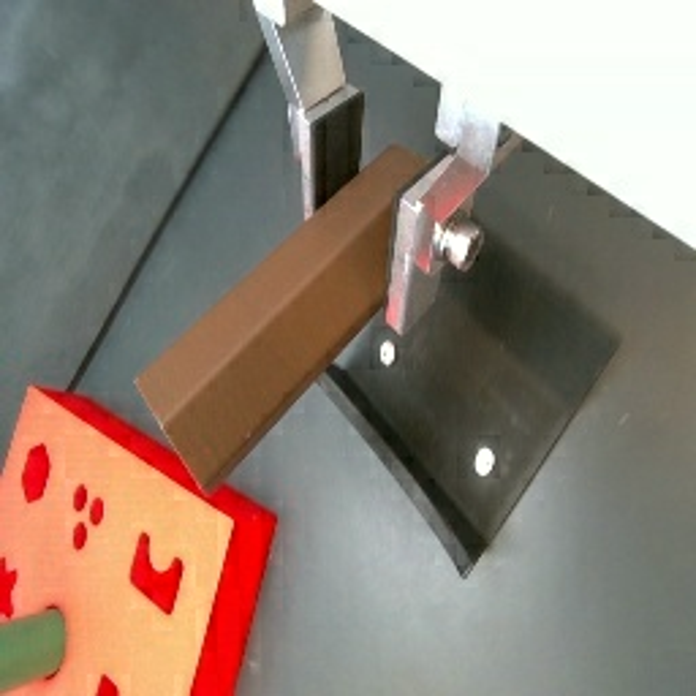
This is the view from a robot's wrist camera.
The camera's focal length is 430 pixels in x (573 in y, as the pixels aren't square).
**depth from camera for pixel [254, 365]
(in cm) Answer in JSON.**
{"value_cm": 12.0}

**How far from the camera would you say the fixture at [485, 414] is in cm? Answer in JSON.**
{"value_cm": 24.4}

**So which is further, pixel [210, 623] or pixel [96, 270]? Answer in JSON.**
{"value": "pixel [96, 270]"}

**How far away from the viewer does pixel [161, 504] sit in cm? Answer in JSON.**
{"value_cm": 27.4}

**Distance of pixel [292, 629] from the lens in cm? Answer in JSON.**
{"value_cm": 27.8}

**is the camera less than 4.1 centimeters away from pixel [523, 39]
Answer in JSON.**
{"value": false}

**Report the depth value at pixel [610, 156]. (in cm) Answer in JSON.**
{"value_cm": 6.3}

